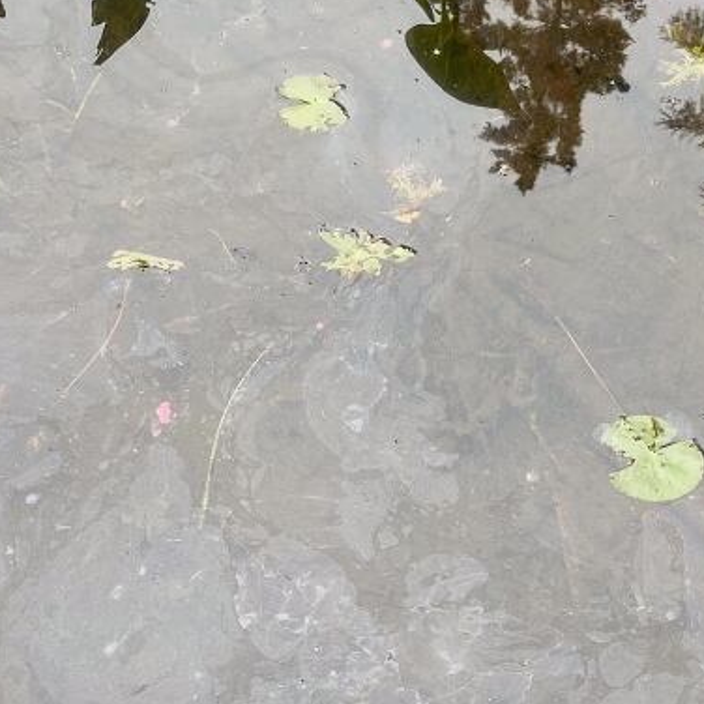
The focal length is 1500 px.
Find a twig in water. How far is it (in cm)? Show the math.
Position in the image: (220, 433)
Edges: (197, 525), (270, 343)
Apparent span = √((270 - 197)² + (525 - 343)²) = 196 px
Actual span ≈ 16.6 cm
Depth = focal length × actual span / apparent span = 1500 × 16.6 / 196 = 127.0 cm
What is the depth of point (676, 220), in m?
1.401
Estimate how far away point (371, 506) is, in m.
1.263
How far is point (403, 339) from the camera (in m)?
1.344
